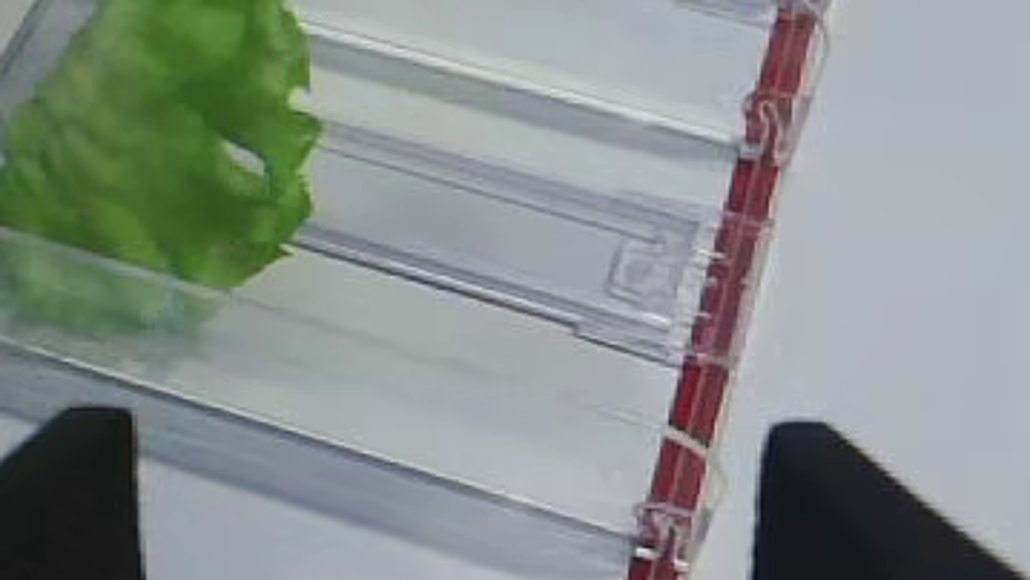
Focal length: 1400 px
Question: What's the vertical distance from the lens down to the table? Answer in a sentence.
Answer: It's 11.1 in up.

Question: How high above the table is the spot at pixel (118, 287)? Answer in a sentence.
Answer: Its height is 1.0 in.

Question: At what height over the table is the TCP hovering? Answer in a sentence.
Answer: The drop is 6.5 in.

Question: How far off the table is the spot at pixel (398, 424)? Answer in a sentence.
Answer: It's 0.0 in up.

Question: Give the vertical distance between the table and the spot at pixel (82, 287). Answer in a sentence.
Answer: Its height is 0.8 in.

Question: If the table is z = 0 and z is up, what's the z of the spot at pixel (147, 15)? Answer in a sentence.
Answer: Its height is 2.8 in.

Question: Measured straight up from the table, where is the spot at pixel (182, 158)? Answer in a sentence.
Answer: It's 2.1 in up.

